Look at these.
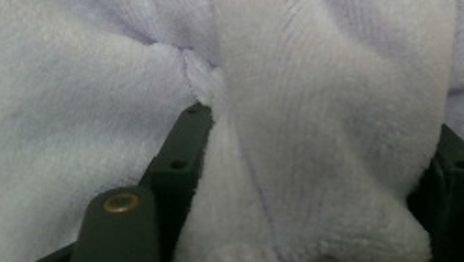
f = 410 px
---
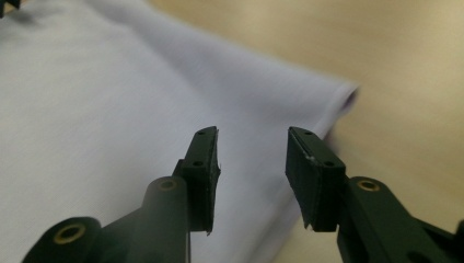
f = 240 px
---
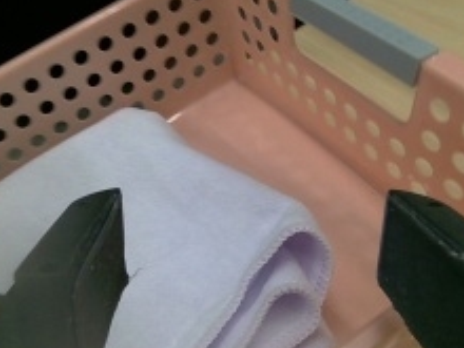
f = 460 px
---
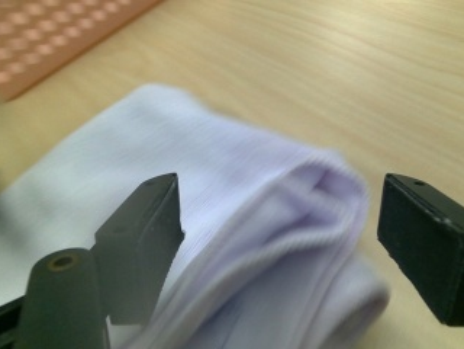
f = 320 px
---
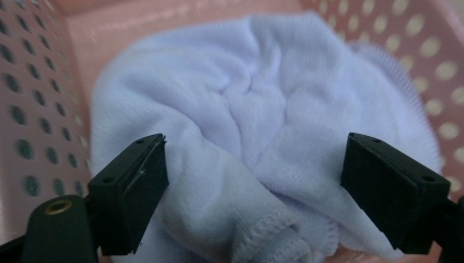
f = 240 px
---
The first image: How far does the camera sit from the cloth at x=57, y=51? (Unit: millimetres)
97 mm
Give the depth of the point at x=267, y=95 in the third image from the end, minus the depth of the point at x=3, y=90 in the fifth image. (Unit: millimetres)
194 mm
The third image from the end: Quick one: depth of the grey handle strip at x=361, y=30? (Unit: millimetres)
191 mm
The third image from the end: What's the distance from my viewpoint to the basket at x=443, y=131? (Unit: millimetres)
177 mm
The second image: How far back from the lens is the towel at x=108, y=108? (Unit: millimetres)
201 mm
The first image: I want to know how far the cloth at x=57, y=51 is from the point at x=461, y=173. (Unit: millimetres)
90 mm
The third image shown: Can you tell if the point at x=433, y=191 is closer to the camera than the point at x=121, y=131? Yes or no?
Yes
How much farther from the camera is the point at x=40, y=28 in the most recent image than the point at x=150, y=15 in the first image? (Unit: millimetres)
44 mm
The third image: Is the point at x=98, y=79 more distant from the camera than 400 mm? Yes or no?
No
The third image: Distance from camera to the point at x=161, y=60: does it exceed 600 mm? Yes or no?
No
